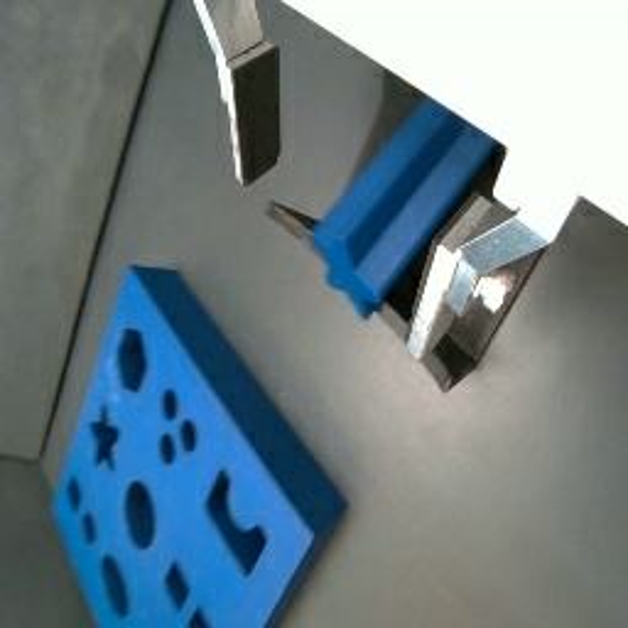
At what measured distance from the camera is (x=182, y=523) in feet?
0.952

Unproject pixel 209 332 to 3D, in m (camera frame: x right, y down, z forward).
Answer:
(-0.082, 0.010, 0.326)

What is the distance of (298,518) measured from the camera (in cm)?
23.6

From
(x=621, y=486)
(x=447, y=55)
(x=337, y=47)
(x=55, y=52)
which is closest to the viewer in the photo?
(x=447, y=55)

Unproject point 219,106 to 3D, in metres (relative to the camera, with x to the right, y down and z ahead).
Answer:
(-0.077, -0.139, 0.338)

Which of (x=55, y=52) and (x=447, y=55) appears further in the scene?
(x=55, y=52)

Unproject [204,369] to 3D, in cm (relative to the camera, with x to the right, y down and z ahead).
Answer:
(-7.6, 2.9, 28.6)

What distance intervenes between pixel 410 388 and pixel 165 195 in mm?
273

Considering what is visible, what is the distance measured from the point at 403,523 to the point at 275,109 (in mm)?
210

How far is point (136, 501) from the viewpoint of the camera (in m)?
0.339

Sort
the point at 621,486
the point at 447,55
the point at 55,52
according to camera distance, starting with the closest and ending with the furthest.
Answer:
the point at 447,55, the point at 621,486, the point at 55,52

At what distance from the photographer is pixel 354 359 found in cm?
27.0

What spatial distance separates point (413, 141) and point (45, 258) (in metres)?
0.415

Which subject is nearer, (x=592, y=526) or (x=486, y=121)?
(x=486, y=121)

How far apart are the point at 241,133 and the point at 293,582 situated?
219 mm

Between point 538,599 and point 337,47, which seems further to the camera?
point 337,47

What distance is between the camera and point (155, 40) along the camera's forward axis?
1.257ft

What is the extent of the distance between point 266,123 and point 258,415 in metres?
0.185

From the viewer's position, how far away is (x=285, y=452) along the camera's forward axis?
0.896 ft

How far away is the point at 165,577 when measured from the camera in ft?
0.991

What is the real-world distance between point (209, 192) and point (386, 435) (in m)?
0.219

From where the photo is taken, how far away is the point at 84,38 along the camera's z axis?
36.2 centimetres

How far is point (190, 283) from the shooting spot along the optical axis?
1.174ft
